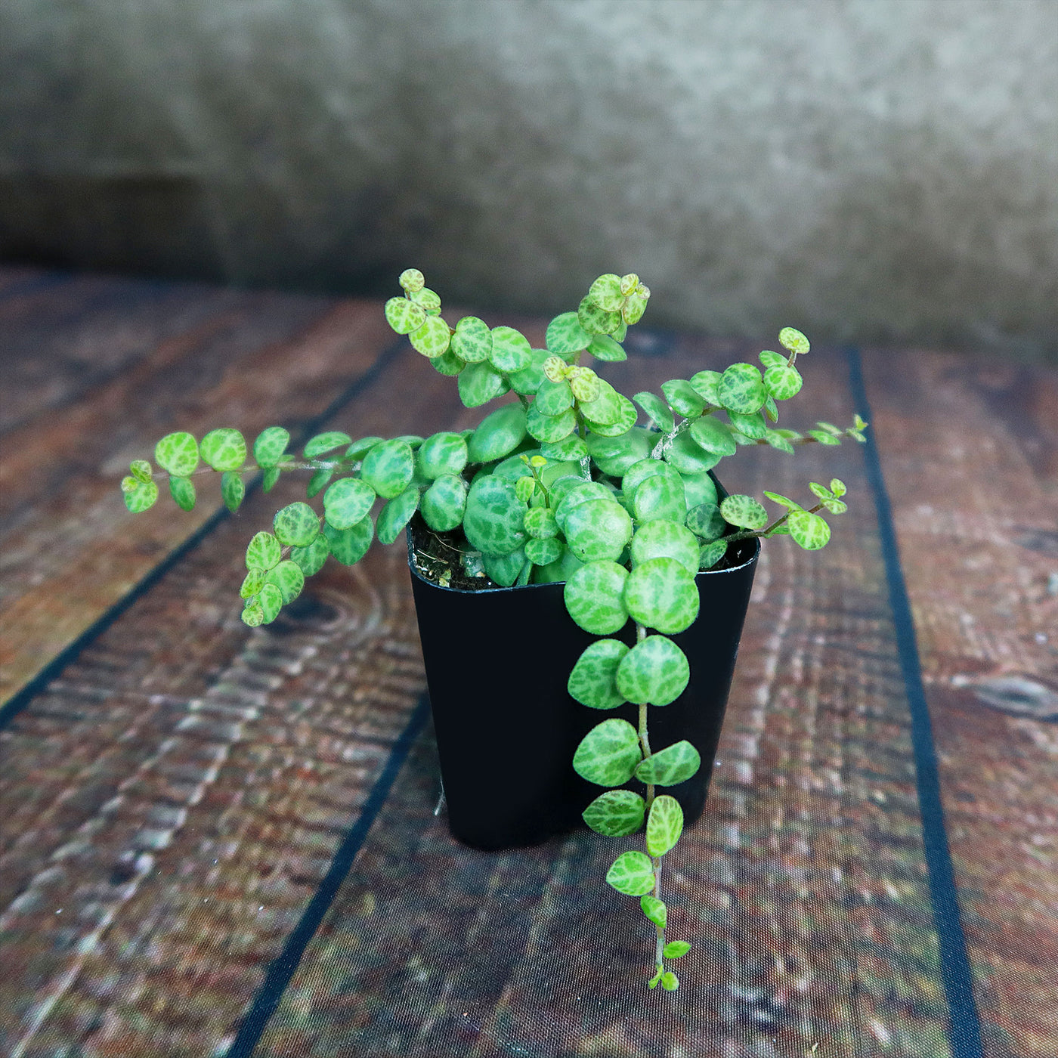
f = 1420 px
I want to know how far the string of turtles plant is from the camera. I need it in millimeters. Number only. 262
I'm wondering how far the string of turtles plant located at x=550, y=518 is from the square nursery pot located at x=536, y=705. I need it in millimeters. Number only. 38
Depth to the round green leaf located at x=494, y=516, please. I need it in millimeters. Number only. 269
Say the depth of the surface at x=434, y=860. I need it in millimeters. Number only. 292
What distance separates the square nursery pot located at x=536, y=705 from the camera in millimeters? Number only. 273
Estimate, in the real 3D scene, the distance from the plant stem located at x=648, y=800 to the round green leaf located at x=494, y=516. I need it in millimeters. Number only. 60
